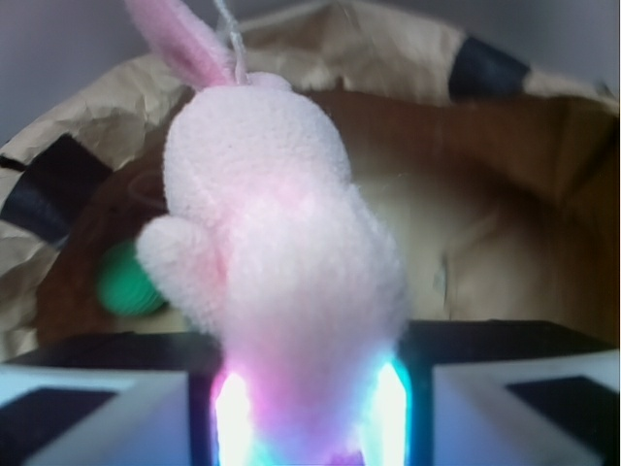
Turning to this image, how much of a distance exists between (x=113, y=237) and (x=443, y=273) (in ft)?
0.604

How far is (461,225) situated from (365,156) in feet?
0.202

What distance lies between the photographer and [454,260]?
161 mm

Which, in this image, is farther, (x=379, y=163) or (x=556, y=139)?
(x=379, y=163)

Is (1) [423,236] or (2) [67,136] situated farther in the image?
(1) [423,236]

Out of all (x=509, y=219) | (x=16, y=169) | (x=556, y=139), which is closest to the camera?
(x=556, y=139)

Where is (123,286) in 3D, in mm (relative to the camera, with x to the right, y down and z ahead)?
(-89, 25, 163)

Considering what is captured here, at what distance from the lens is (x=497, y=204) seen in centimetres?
16.0

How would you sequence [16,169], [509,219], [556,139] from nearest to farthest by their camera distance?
1. [556,139]
2. [16,169]
3. [509,219]

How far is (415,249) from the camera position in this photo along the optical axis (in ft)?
0.550

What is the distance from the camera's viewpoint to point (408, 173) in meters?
0.170

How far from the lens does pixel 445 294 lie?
0.528 ft

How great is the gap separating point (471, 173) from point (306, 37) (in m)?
0.112

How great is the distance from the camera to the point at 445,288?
0.162 m

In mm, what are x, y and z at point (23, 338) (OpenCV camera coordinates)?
(-98, 36, 107)

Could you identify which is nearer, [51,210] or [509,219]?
[51,210]

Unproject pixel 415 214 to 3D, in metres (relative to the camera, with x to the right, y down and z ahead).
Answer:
(0.065, -0.013, 0.170)

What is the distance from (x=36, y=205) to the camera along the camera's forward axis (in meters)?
0.106

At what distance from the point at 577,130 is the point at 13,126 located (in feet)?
1.126

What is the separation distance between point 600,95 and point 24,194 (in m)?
0.160

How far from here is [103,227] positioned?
0.607 feet

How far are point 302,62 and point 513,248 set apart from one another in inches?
5.21

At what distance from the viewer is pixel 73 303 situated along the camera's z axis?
7.02 inches
